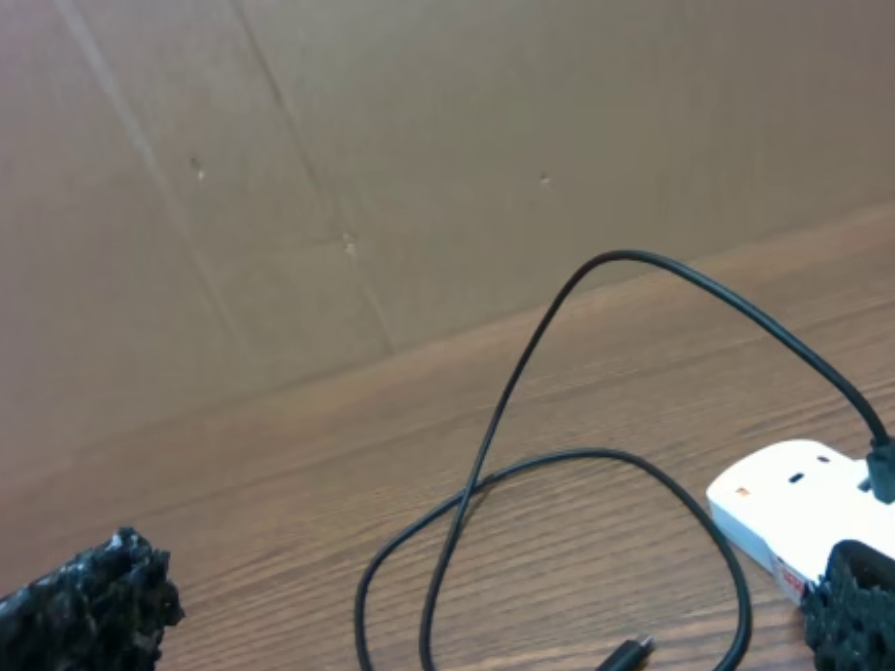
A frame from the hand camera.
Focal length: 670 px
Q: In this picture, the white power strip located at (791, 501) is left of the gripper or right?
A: right
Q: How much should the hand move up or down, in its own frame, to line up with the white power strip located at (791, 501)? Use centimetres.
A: 11.6 down
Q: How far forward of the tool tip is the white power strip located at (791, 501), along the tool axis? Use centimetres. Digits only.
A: 15.9
